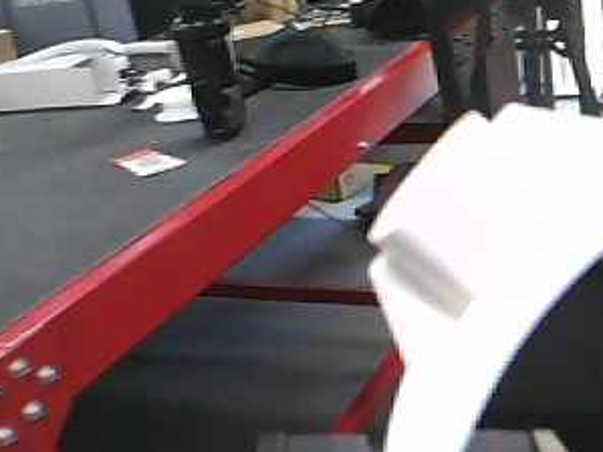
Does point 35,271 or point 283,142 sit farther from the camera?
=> point 283,142
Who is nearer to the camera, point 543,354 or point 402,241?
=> point 402,241
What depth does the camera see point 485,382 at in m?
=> 0.09
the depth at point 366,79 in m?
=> 1.68
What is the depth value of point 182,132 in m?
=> 1.56
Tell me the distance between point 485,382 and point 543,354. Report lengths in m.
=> 1.40
